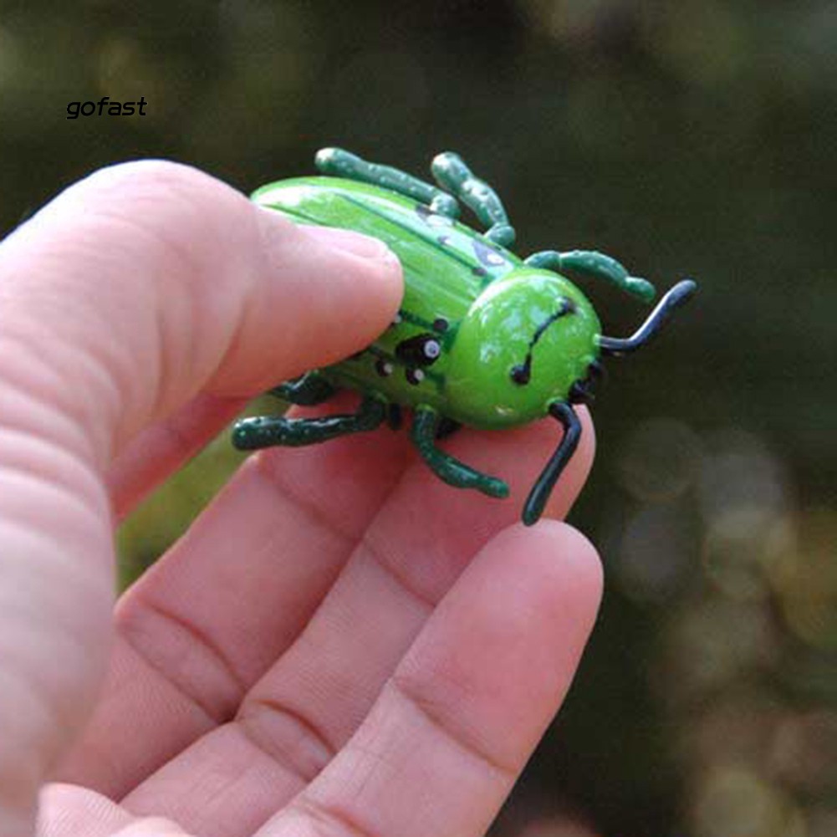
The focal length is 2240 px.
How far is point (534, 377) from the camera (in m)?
0.220
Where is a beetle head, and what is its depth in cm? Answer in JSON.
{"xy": [522, 348], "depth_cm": 22.1}
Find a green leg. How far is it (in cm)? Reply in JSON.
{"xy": [306, 427], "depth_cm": 22.7}
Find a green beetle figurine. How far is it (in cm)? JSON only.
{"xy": [454, 318], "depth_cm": 22.4}
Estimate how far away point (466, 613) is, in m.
0.215
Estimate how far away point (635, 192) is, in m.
0.281
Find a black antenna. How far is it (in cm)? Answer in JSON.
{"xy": [651, 320], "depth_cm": 22.6}
